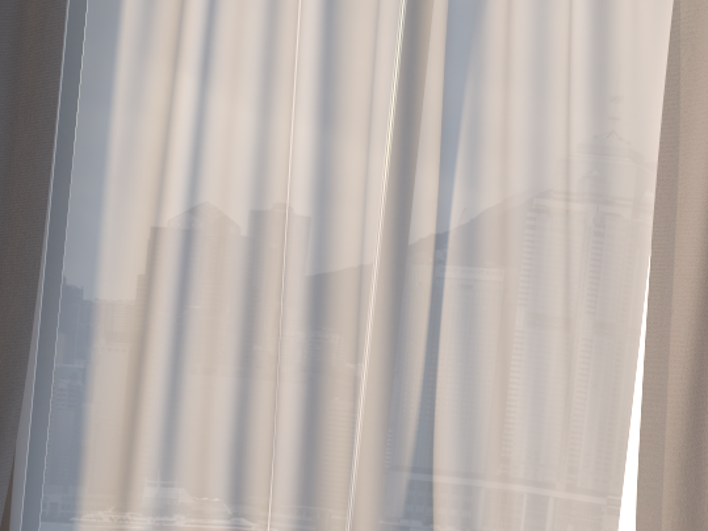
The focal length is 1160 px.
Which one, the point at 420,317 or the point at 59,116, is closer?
the point at 59,116

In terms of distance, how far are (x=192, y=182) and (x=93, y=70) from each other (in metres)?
0.32

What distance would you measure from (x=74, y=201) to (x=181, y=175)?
0.80ft

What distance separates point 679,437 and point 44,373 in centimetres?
157

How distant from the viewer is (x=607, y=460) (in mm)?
2947

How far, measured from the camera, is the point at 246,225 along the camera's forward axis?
8.74ft

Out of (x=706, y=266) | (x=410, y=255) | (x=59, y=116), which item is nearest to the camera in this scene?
(x=59, y=116)

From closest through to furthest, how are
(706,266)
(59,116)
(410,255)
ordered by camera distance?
1. (59,116)
2. (410,255)
3. (706,266)

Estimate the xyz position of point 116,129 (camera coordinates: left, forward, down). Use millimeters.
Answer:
(518, 2584, -298)

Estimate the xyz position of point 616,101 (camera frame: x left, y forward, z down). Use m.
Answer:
(-0.66, 2.84, -0.41)

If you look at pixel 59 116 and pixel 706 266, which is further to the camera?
pixel 706 266

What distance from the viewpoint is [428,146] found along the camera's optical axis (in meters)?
2.70

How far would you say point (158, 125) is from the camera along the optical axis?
8.41 feet

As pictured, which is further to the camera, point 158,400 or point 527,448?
point 527,448

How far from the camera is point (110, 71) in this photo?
2576 millimetres

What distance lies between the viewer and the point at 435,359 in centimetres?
282

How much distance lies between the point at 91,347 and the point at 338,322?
548mm

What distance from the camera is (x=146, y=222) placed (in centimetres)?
258

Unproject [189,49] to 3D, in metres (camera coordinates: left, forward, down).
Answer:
(0.37, 2.65, -0.49)

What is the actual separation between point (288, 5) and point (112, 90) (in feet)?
1.41

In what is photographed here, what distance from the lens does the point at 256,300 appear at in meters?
2.64

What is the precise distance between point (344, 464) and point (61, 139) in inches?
38.2

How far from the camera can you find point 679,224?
2.89 m
